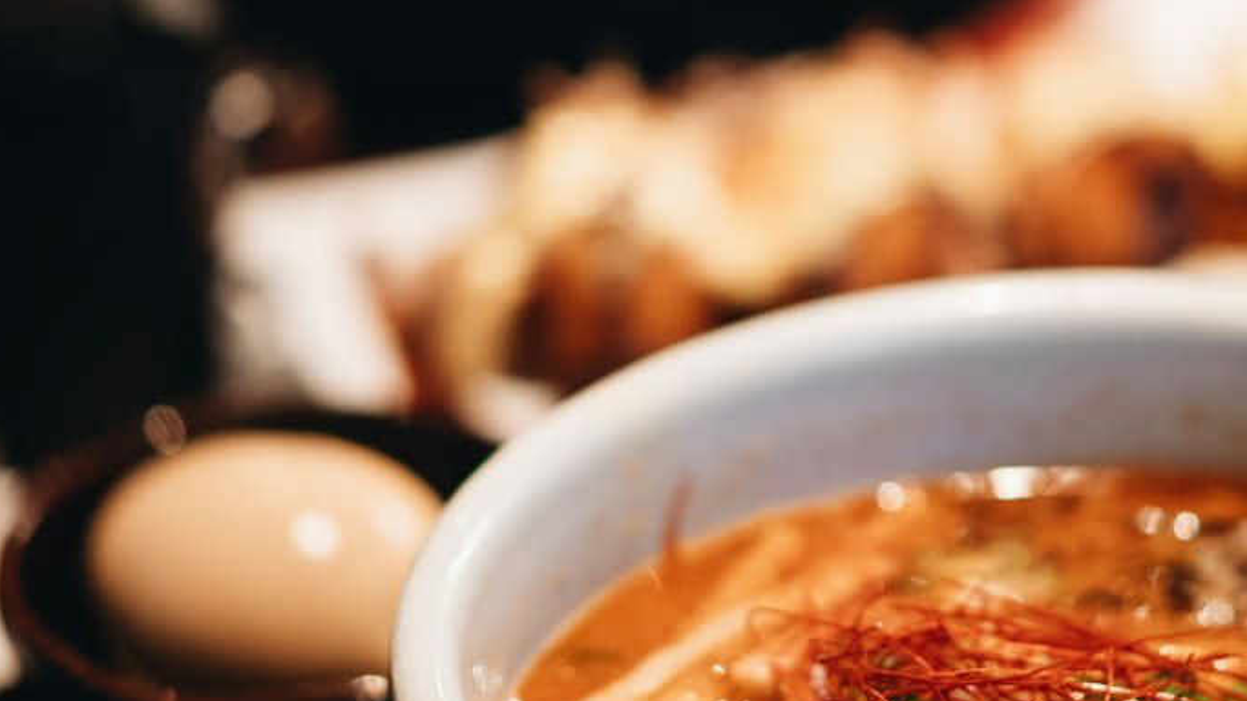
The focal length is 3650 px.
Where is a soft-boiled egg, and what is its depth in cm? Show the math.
Pixel: (258, 557)
Edge pixels: (92, 585), (426, 533)
Apparent span = sqrt((426 - 92)**2 + (585 - 533)**2) = 338 px
True span ~ 5.1 cm
Depth = focal length * true span / apparent span = 3650 * 5.1 / 338 = 55.1 cm
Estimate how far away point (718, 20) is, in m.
0.79
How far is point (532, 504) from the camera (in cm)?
48.3
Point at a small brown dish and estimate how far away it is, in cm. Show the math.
Pixel: (81, 491)
Edge pixels: (10, 623), (470, 431)
Apparent span = sqrt((470 - 10)**2 + (623 - 431)**2) = 498 px
True span ~ 7.7 cm
Depth = focal length * true span / apparent span = 3650 * 7.7 / 498 = 56.4 cm
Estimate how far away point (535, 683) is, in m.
0.49
